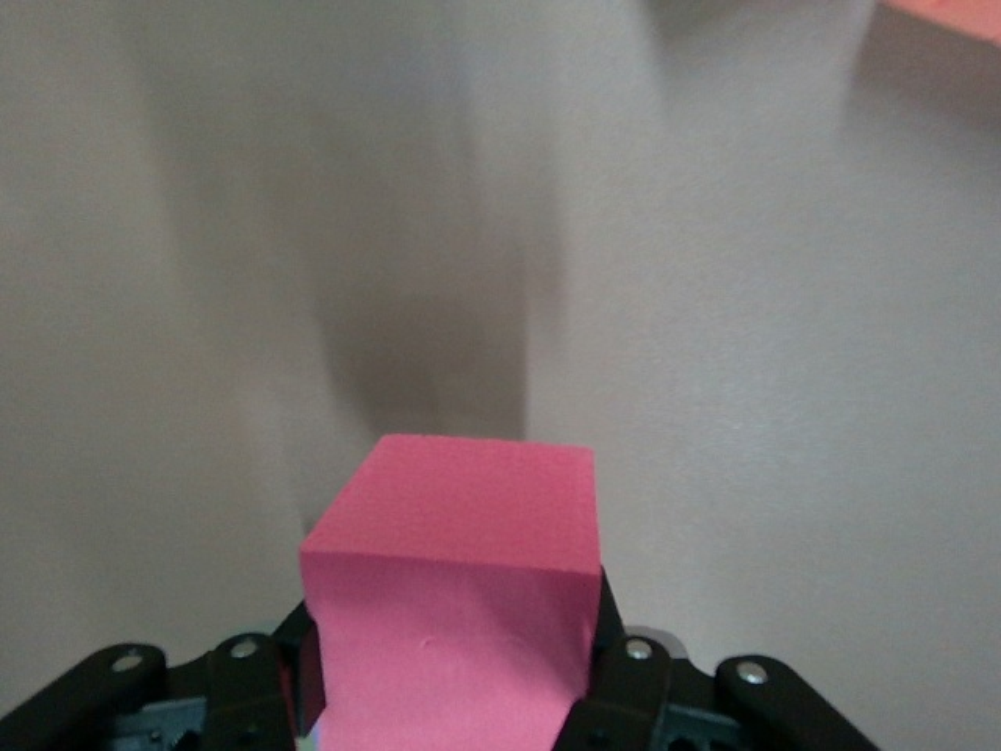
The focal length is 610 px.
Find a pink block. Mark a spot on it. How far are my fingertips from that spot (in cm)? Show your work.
Where the fingertips would meet: at (467, 611), depth ≈ 16.4 cm
Pink block: at (454, 559), depth ≈ 11.5 cm
Forward = object depth - fingertip depth = 11.5 - 16.4 = -4.9 cm
Right of the fingertips ≈ 0.1 cm
Down from the fingertips ≈ -2.9 cm
Straight-line distance = sqrt(forward^2 + right^2 + down^2) = sqrt((-4.9)^2 + 0.1^2 + (-2.9)^2) = 5.7 cm
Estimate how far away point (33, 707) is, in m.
0.10
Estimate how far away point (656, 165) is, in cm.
21.1
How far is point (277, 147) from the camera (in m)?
0.22
